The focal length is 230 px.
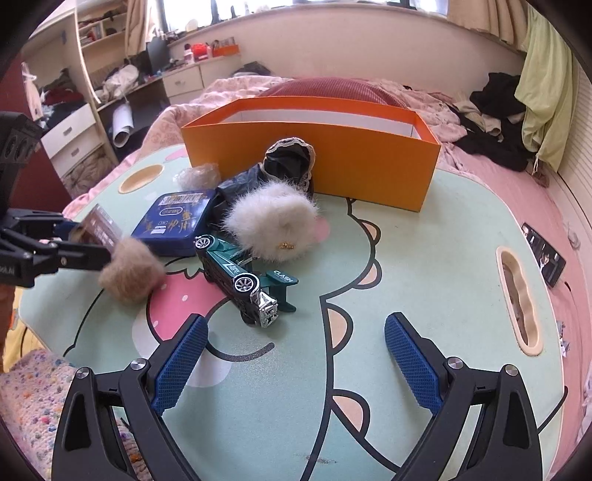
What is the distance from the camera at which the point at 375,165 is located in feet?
0.541

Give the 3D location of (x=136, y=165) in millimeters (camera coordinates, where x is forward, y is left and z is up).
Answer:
(311, 282, 152)

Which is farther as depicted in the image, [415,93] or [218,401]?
[415,93]

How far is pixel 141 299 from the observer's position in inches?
5.12

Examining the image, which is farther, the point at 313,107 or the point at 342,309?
the point at 313,107

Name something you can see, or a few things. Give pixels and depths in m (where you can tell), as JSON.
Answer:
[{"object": "green toy car", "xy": [241, 278], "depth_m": 0.107}, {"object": "black bag", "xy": [289, 163], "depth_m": 0.156}, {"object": "orange box", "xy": [370, 159], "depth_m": 0.163}, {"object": "phone", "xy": [544, 255]}, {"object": "blue tin", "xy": [178, 218], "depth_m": 0.156}, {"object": "wrapped tuft", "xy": [200, 176], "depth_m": 0.193}]

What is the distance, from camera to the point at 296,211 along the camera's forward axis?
126 mm

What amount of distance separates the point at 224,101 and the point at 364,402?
0.902 m

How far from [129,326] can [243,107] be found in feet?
0.987

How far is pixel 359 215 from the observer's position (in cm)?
17.9

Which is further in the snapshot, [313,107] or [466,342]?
[313,107]

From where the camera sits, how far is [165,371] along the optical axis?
0.065m

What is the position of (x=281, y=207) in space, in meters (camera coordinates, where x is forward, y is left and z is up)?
(0.125, 0.008, 0.025)

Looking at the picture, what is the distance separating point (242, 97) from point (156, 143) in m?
0.334

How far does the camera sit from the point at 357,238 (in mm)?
162

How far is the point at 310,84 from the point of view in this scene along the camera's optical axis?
279mm

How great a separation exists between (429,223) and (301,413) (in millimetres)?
171

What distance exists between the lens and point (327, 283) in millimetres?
137
